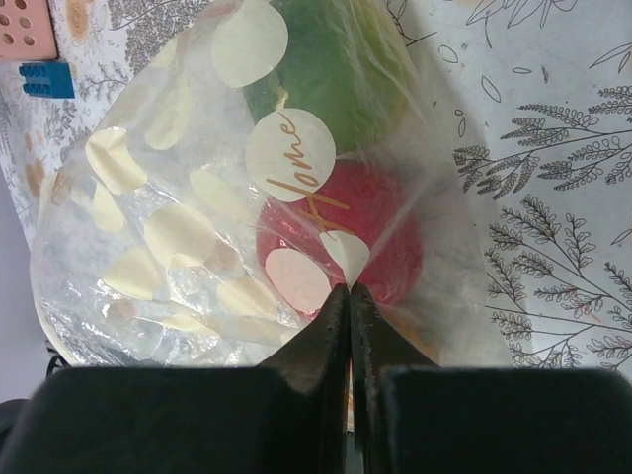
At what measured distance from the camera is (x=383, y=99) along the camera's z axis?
0.155 meters

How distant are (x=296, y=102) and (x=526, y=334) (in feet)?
0.467

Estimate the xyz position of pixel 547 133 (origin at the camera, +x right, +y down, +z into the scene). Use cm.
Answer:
(9.1, -4.1, 16.0)

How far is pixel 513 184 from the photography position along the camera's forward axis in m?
0.174

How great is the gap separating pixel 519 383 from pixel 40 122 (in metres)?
0.600

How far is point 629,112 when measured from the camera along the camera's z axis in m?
0.140

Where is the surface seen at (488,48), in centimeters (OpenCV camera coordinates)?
(7.0, -7.6, 16.8)

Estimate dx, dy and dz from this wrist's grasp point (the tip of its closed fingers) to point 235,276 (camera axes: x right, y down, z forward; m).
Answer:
(-0.043, -0.005, 0.017)

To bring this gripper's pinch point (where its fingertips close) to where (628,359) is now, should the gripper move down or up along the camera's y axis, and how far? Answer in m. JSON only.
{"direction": "down", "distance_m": 0.029}

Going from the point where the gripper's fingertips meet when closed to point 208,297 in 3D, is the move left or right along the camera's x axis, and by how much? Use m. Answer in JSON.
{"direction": "left", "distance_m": 0.055}

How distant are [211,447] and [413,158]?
15.2 centimetres

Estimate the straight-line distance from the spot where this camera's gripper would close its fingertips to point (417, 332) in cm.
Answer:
6.1

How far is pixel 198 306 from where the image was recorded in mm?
177

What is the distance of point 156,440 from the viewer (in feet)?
0.104

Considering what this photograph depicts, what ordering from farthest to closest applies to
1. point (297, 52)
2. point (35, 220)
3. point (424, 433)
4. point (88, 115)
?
point (35, 220)
point (88, 115)
point (297, 52)
point (424, 433)

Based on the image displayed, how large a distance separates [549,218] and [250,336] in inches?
5.16

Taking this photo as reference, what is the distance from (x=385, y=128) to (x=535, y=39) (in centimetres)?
6.8

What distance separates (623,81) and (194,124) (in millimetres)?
150

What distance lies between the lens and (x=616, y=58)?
13.9cm

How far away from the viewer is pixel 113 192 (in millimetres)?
172

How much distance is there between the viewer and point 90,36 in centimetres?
38.4

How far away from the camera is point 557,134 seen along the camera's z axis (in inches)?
6.21

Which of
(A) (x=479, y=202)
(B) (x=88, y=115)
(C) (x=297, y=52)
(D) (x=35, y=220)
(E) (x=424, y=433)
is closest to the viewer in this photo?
(E) (x=424, y=433)

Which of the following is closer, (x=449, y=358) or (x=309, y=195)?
(x=309, y=195)

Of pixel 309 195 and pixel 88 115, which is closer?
pixel 309 195

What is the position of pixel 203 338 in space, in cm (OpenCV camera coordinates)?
(-4.6, 4.2, 18.2)

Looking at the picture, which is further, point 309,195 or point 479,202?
point 479,202
